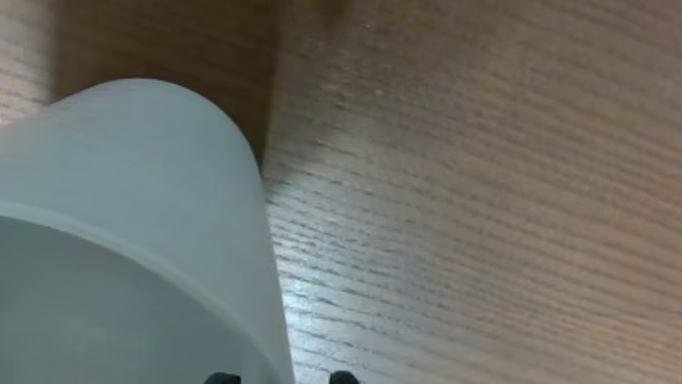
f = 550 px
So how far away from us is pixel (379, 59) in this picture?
About 13.3 centimetres.
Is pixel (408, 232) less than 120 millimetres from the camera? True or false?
False.
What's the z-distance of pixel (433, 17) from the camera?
About 13.0 centimetres.
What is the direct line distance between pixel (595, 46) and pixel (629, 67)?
About 1.1 centimetres.
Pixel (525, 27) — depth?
About 13.3 centimetres.
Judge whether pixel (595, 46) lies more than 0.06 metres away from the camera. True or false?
True.
